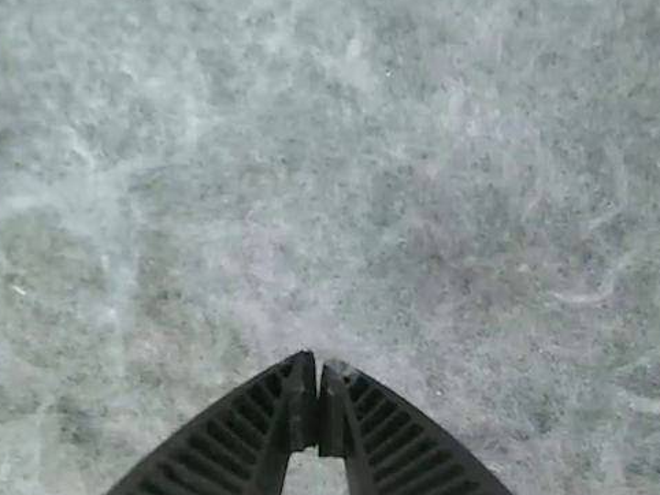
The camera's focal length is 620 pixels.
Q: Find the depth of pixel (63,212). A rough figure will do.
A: 0.16 metres
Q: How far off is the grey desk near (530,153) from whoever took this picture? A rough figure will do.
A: 0.16 metres
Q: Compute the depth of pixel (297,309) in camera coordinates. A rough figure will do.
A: 0.16 metres
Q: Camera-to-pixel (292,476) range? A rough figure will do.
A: 0.17 metres
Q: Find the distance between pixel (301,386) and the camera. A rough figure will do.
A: 0.12 metres
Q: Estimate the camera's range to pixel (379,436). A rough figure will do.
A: 0.11 metres
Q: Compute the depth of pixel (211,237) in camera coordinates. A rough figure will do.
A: 0.16 metres
